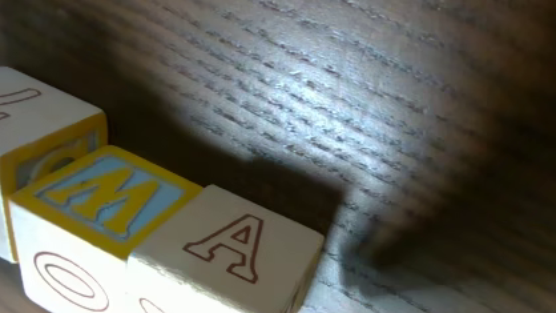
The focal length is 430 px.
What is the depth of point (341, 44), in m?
0.076
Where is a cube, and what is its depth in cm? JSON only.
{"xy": [91, 211], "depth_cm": 8.7}
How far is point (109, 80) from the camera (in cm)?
9.8
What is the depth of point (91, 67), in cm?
9.8
